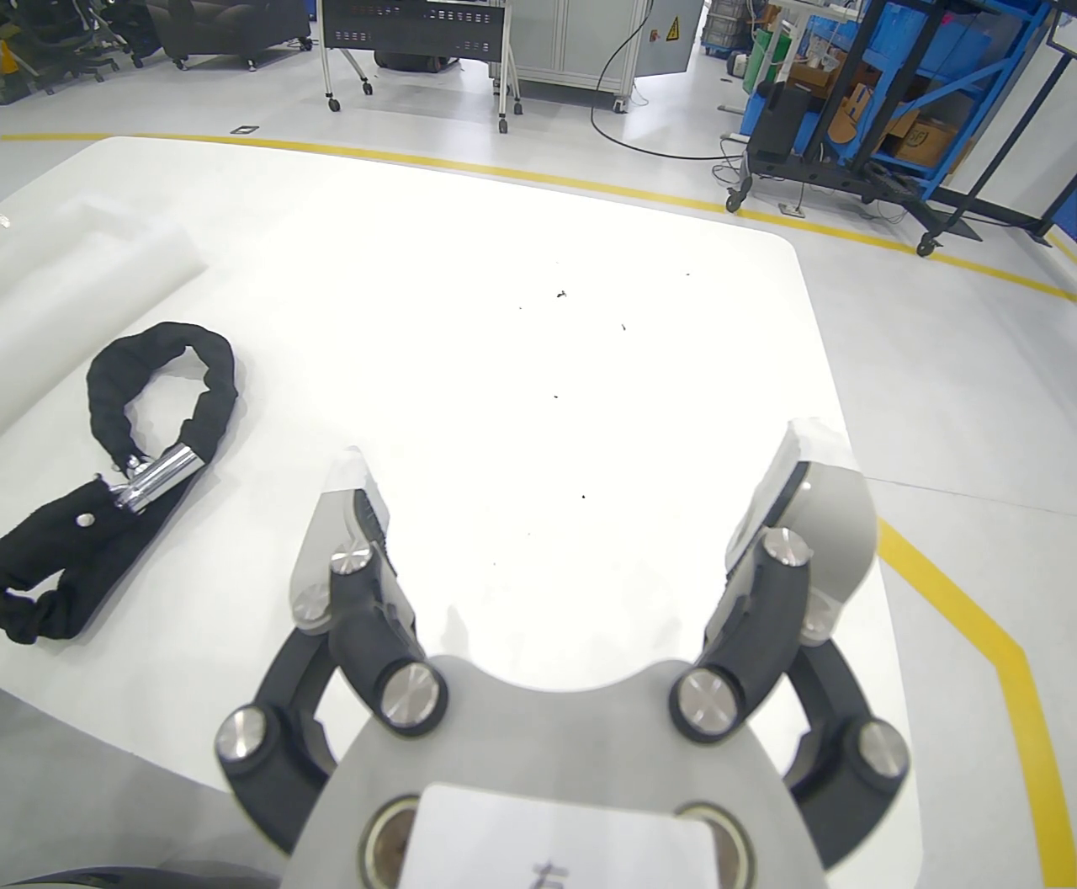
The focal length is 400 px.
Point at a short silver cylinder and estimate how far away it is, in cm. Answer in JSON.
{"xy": [177, 464], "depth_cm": 23.4}
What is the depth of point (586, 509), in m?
0.27
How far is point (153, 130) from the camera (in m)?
2.13
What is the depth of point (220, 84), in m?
2.68
